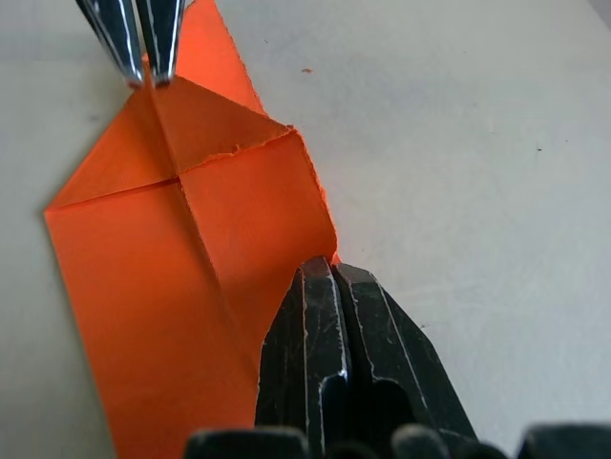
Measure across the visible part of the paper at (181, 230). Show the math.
Actual span ~ 7.8 cm
Edge pixels: (62, 268), (320, 187)
Span in the image = sqrt((320 - 62)**2 + (268 - 187)**2) = 270 px
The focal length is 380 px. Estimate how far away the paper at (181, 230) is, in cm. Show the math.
Depth = focal length * actual span / span in the image = 380 * 7.8 / 270 = 11.0 cm
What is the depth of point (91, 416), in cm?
8.9
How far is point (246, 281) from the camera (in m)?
0.107
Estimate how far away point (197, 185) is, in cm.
11.5
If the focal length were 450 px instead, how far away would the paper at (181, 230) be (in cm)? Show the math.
Depth = focal length * actual span / span in the image = 450 * 7.8 / 270 = 13.0 cm
